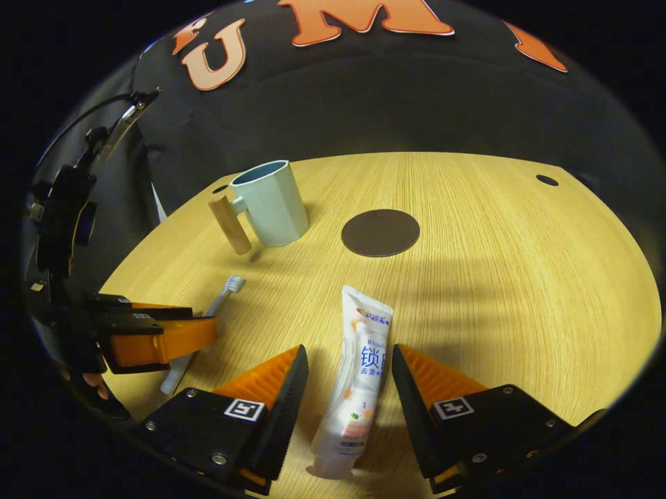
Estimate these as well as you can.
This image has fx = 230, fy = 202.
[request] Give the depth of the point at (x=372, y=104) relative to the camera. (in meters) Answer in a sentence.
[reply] From the viewpoint of this photo, the point at (x=372, y=104) is 0.386 meters away.
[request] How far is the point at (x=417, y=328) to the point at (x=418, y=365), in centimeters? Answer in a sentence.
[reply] The point at (x=418, y=365) lies at a distance from the point at (x=417, y=328) of about 5.3 centimeters.
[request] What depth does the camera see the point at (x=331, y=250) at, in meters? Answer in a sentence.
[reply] The camera sees the point at (x=331, y=250) at a depth of 0.250 meters.
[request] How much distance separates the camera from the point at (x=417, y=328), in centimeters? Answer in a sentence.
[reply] The depth of the point at (x=417, y=328) is 15.2 centimeters.
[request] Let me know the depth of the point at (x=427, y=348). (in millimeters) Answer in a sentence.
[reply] The z-distance from the camera to the point at (x=427, y=348) is 137 millimeters.
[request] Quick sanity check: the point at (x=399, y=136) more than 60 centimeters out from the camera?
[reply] No
